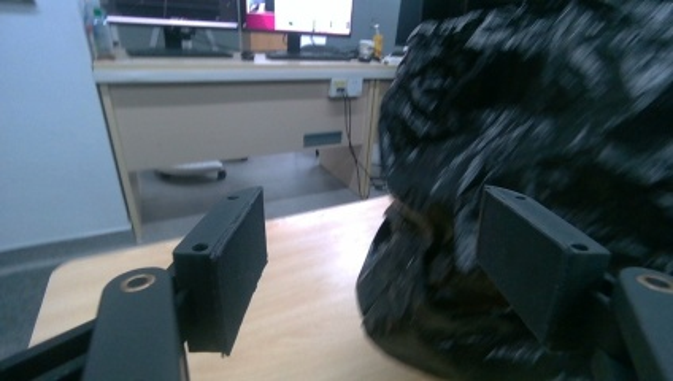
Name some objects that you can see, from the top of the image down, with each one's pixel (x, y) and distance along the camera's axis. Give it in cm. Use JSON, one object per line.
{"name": "yellow bottle", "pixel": [378, 38], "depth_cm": 219.4}
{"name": "clear plastic bottle", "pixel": [102, 38], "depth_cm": 121.3}
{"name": "white mug", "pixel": [365, 46], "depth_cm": 196.3}
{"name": "white power socket", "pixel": [338, 88], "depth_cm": 162.1}
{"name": "office desk", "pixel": [161, 113], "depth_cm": 134.7}
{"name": "office desk", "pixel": [302, 321], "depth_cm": 38.6}

